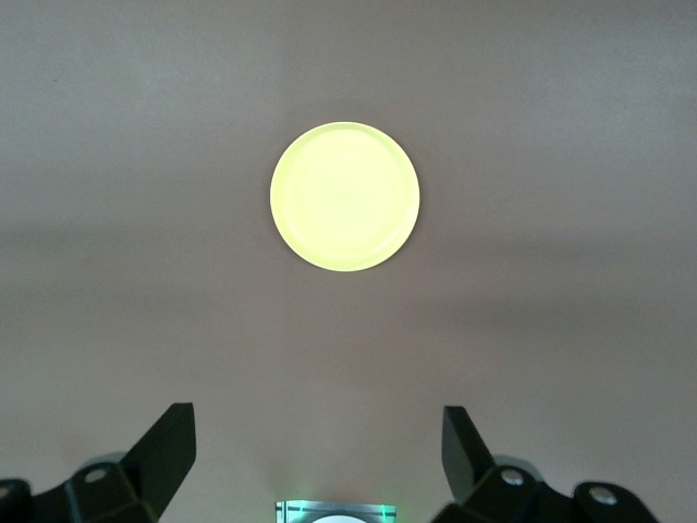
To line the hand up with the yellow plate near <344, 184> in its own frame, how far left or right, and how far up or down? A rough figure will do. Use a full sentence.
In the end effector's frame, pointing the fingers straight at the yellow plate near <344, 184> calls for a shift of 1cm right and 11cm up.
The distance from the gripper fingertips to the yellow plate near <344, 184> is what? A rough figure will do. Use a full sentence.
The gap from the gripper tips to the yellow plate near <344, 184> is around 40cm.
